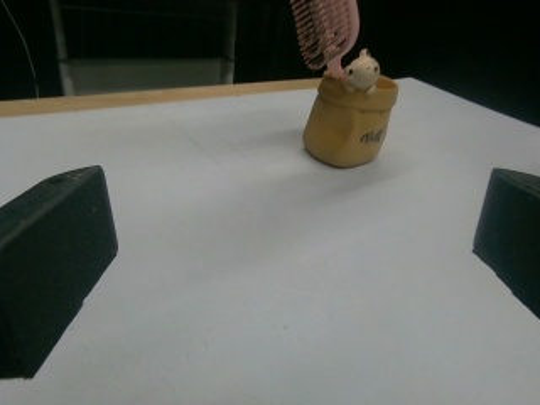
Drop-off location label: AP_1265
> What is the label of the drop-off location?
The drop-off location label is AP_1265.
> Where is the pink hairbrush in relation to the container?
The pink hairbrush is standing in the tan container.
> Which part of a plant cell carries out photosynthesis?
The chloroplast
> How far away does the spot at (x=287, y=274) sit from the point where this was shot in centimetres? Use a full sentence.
The camera sees the spot at (x=287, y=274) at a depth of 22.8 cm.
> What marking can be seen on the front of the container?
There is a small dark marking that looks like writing on its front.
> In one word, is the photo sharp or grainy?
Grainy
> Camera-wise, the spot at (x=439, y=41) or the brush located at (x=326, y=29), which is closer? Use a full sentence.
Depth-wise, of the spot at (x=439, y=41) and the brush located at (x=326, y=29), the nearer is the brush located at (x=326, y=29).
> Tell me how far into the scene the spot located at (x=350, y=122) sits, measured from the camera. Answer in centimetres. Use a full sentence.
As far as I can tell, the spot located at (x=350, y=122) is 33.1 cm from the camera.
